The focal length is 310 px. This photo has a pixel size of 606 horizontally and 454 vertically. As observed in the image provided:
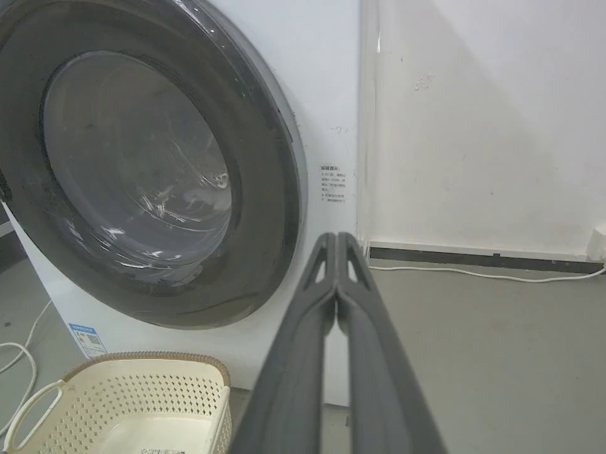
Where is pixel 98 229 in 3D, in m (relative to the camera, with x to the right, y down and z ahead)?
(-0.329, 0.003, 0.522)

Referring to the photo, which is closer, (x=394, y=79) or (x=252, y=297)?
(x=252, y=297)

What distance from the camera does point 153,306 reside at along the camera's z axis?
49.4 cm

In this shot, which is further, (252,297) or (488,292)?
(488,292)

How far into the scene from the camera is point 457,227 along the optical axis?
908 millimetres

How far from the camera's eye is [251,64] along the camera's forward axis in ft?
0.99

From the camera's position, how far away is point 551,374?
0.61 meters

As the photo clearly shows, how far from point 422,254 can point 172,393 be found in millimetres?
771

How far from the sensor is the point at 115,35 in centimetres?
34.0

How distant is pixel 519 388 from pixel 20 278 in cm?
153.3

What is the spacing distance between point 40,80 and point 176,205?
232 mm

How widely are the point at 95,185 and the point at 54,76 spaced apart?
6.82 inches

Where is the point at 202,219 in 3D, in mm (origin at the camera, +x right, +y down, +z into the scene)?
(-159, -12, 505)

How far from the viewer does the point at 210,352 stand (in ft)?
1.95

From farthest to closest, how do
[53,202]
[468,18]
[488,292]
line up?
[488,292] > [468,18] > [53,202]

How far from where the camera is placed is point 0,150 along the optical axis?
46.0 centimetres

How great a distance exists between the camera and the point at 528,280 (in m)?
0.86

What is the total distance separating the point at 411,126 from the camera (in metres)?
0.81

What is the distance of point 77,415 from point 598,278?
1328mm

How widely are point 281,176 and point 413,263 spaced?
2.567 ft

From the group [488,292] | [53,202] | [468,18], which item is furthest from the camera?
[488,292]

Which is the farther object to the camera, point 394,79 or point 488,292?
point 488,292

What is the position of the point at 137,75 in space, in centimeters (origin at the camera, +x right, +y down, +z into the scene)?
(-20.9, -19.2, 40.1)
